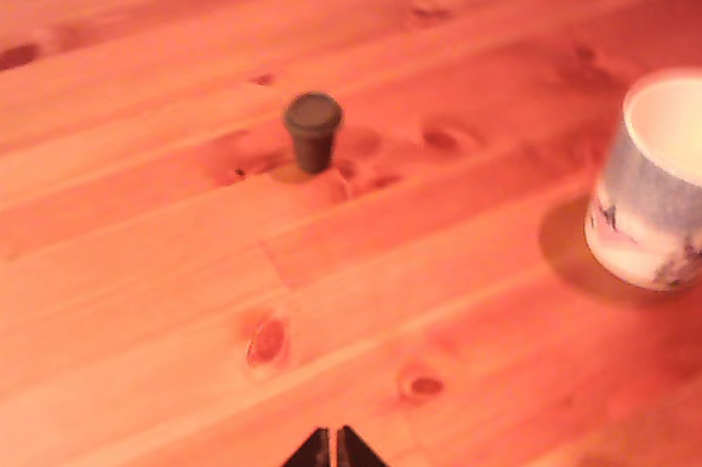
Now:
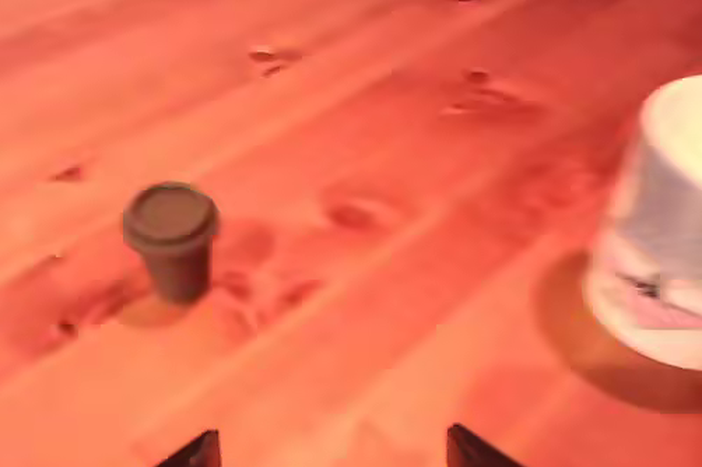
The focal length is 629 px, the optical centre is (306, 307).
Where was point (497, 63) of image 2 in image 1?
[612, 44]
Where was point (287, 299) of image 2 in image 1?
[375, 183]
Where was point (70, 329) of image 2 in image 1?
[241, 174]
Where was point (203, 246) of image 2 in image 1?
[329, 136]
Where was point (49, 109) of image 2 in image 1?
[261, 33]
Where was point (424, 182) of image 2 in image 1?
[504, 125]
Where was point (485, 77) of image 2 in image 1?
[593, 55]
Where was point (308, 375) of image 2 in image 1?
[372, 229]
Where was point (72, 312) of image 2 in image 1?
[244, 165]
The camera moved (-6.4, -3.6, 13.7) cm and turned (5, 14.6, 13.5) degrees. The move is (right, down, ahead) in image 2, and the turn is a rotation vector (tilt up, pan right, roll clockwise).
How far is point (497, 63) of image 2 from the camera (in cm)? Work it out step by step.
Match in image 1: (612, 44)
Lens distortion: small
Corrected for the turn = (612, 44) rotated by (-5, -14.6, -13.5) degrees = (372, 83)
Disparity in x = 372 - 497 = -125 px
Pixels from centre = 372 - 306 = 66 px
Depth = (focal length * move right - pixels from centre * move ahead) / disparity = (629 * (-6.4) - 66 * 13.7) / (-125) = (-4025.6 - 904.2) / (-125) = -4929.8 / (-125) = 39.4 cm
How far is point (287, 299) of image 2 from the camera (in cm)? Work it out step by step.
Match in image 1: (375, 183)
Lens distortion: small
Corrected for the turn = (375, 183) rotated by (-5, -14.6, -13.5) degrees = (191, 244)
Disparity in x = 191 - 287 = -96 px
Pixels from centre = 191 - 306 = -115 px
Depth = (focal length * move right - pixels from centre * move ahead) / disparity = (629 * (-6.4) - (-115) * 13.7) / (-96) = (-4025.6 - (-1575.5)) / (-96) = -2450.1 / (-96) = 25.5 cm
